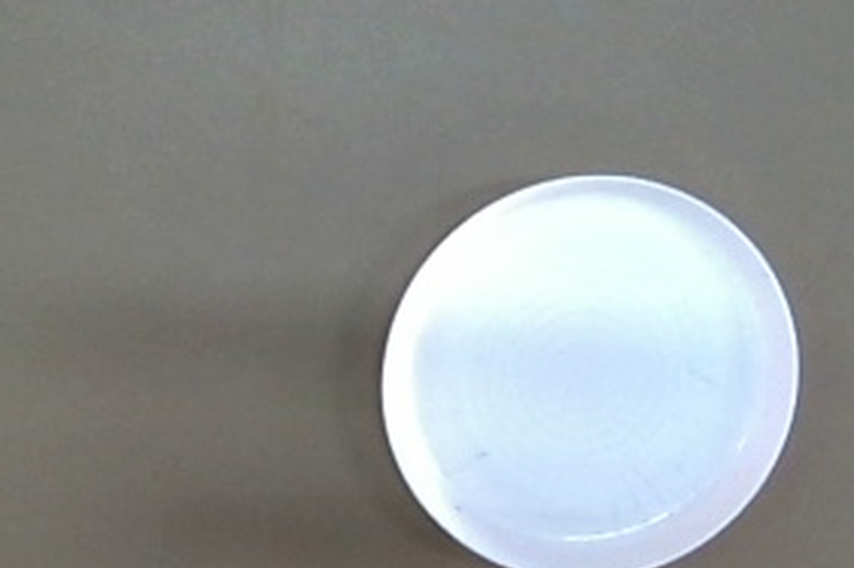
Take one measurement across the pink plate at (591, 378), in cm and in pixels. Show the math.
Physical size ~ 18.5 cm
Edges: (381, 379), (797, 379)
Apparent size = 797 - 381 = 416 px
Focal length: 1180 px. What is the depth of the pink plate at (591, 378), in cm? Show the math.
Distance = focal length * physical size / apparent size = 1180 * 18.5 / 416 = 52.5 cm
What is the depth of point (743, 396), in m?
0.531
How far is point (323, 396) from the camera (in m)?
0.545
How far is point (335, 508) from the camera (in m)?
0.558
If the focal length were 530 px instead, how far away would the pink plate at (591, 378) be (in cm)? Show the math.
Distance = focal length * physical size / apparent size = 530 * 18.5 / 416 = 23.6 cm
